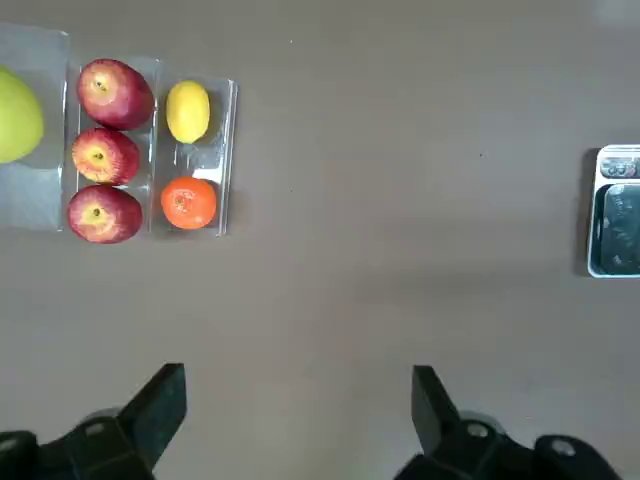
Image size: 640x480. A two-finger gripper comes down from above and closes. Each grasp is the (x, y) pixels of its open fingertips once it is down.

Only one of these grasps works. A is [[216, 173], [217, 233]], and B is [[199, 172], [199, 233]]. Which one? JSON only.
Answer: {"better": "B", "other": "slips"}

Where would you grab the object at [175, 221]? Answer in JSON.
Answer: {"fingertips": [[187, 171], [194, 234]]}

